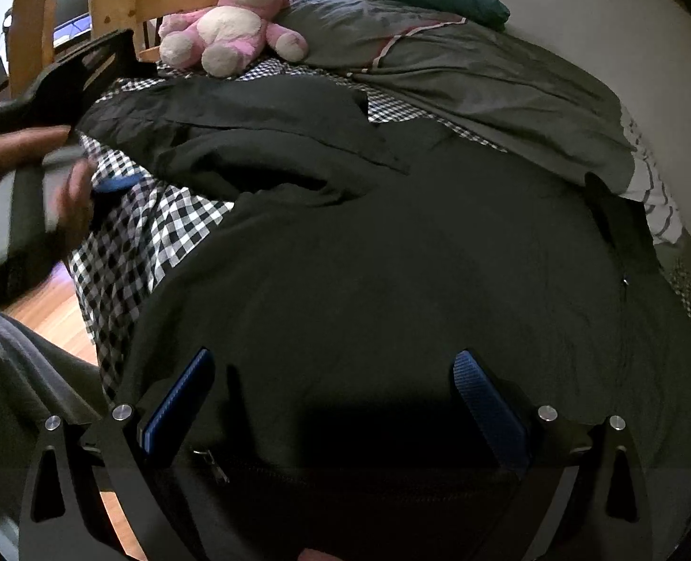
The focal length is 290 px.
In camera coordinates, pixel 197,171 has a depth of 18.9 cm.
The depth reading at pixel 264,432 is 11.2 cm.
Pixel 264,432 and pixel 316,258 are 9.4 cm apart.
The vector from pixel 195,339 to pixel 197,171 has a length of 13.0 cm.
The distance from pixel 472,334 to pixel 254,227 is 13.4 cm.
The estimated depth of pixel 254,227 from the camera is 15.9 cm.
